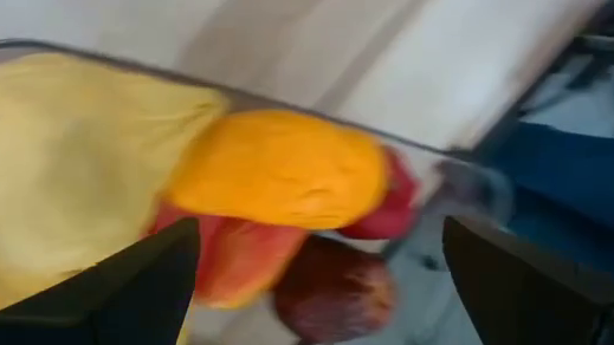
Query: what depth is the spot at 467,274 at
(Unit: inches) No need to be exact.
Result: 4 in
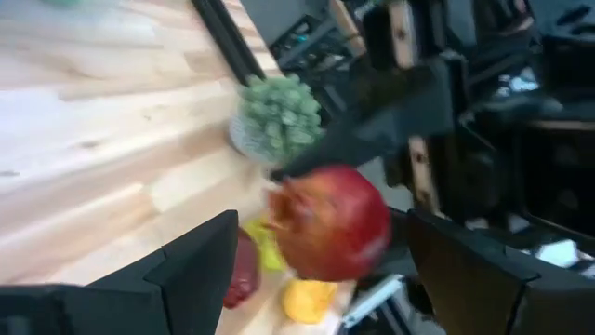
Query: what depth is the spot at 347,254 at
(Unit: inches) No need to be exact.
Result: 4 in
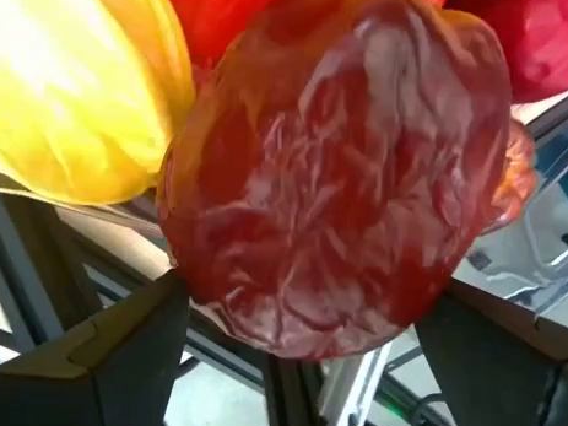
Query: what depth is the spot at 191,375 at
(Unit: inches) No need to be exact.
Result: 11 in
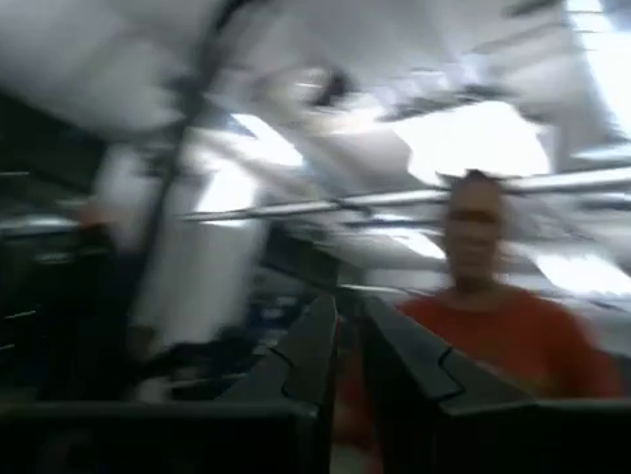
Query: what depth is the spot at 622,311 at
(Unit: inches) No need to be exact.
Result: 134 in
